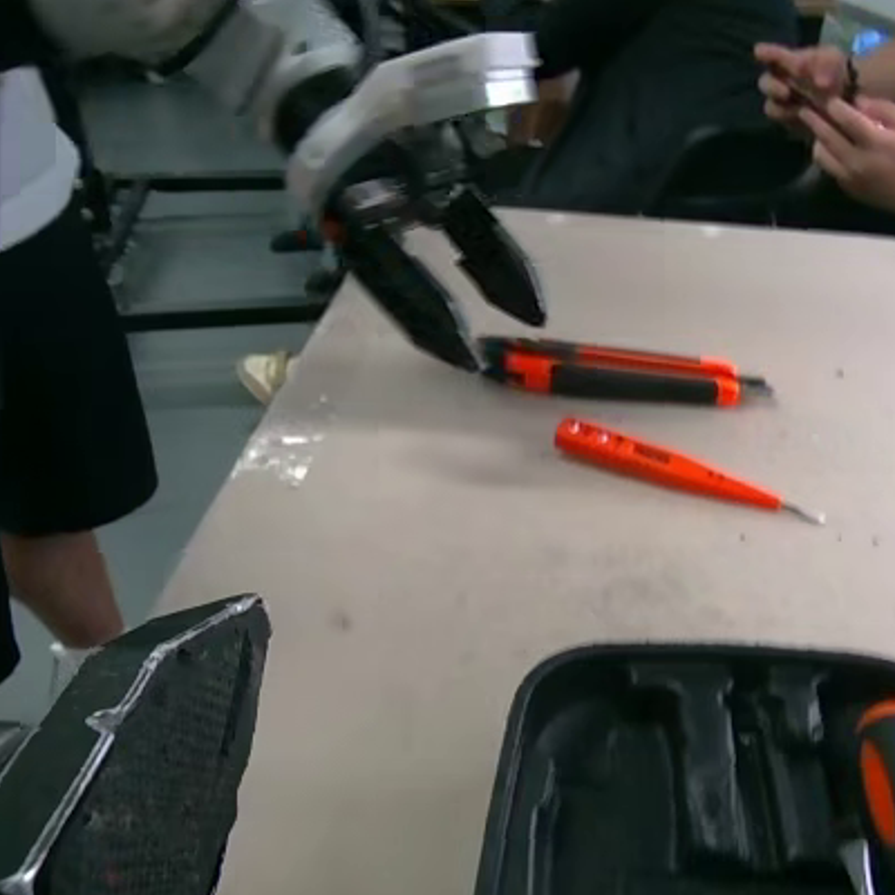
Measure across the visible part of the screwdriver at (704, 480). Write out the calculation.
Real size ≈ 11.8 cm
Edges: (558, 432), (823, 520)
Size in pixels = √((823 - 558)² + (520 - 432)²) = 279 px
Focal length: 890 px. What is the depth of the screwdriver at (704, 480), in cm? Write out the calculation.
Depth = focal length · real size / size in pixels = 890 · 11.8 / 279 = 37.6 cm
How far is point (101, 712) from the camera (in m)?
0.07
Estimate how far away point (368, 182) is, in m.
0.35
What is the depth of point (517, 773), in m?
0.24
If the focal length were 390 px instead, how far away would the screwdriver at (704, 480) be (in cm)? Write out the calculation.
Depth = focal length · real size / size in pixels = 390 · 11.8 / 279 = 16.5 cm
